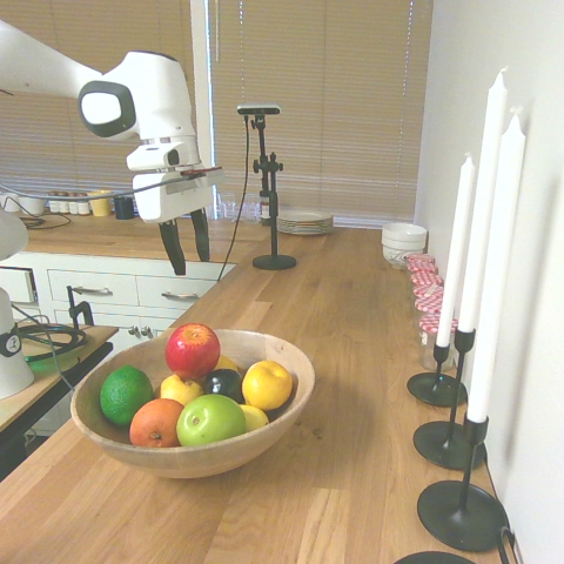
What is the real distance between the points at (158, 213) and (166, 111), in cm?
16.1
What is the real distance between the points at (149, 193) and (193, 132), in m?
0.135
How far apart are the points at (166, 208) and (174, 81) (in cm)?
19.5
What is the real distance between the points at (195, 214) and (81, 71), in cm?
32.3
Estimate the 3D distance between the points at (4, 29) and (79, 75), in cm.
11.7
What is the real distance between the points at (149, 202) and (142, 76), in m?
0.190
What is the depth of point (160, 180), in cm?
68.7
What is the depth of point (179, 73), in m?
0.716
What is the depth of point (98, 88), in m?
0.698
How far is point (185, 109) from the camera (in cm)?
72.9
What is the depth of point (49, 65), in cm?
79.4
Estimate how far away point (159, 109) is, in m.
0.705
